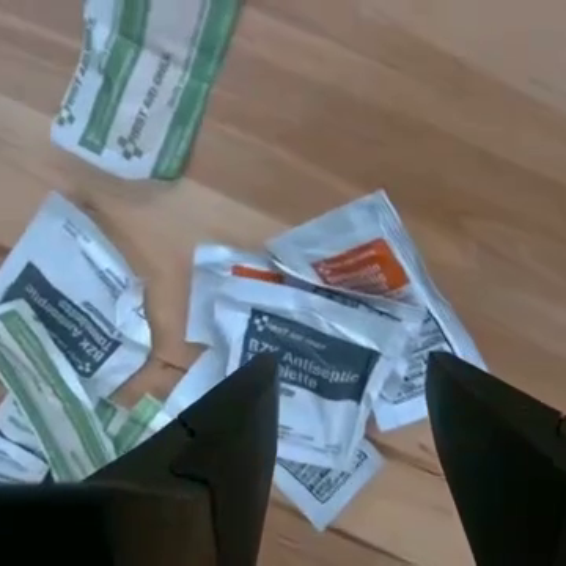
Query: To widen the gap between the green-striped strip at 129,38 and the small white packet at 318,488 by moving only the green-striped strip at 129,38, should it be shoved left or right in the image?
Result: Left
Query: If the two objects switched spots, which would shift right in the camera's view, the green-striped strip at 129,38 or the small white packet at 318,488?
Result: The green-striped strip
Query: Sweeping upward from the bottom border of the picture, would the small white packet at 318,488 be reached after the white square packet at 338,345?
Result: No
